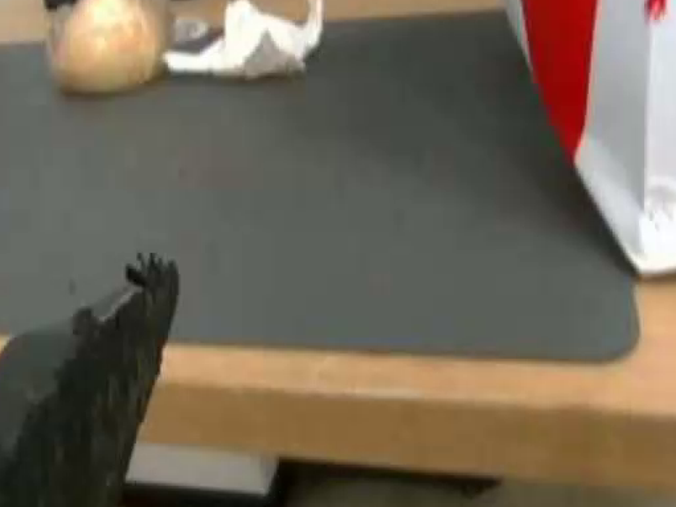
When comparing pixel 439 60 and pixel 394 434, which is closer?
pixel 394 434

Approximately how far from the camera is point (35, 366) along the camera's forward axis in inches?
3.52

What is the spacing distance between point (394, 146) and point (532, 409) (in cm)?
17.3

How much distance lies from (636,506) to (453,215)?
40.81 inches

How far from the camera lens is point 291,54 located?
0.459m

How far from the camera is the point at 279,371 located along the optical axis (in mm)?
217

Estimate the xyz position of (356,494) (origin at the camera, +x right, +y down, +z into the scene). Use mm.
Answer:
(36, 348, 1227)

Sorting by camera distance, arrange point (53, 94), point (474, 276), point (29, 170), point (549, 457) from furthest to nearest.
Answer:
point (53, 94)
point (29, 170)
point (474, 276)
point (549, 457)

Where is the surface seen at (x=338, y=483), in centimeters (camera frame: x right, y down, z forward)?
(0.0, 33.8, 125.3)

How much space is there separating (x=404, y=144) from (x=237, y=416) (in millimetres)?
162

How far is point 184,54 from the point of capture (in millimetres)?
492

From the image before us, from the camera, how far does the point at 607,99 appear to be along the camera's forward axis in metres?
0.221

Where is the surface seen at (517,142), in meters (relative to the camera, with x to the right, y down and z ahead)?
(0.091, -0.042, 0.321)

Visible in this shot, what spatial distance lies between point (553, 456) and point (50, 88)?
0.446 m

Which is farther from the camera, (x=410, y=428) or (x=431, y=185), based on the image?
(x=431, y=185)

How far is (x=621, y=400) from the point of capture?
0.184 meters

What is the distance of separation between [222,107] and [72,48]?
0.127m

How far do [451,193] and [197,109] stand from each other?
0.204m

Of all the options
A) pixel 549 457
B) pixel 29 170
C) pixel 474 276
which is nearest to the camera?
pixel 549 457

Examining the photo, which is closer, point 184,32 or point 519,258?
point 519,258

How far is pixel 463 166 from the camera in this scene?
30.9 cm

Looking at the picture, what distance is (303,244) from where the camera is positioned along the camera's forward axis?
0.275 metres

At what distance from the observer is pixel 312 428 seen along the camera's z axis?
0.211m
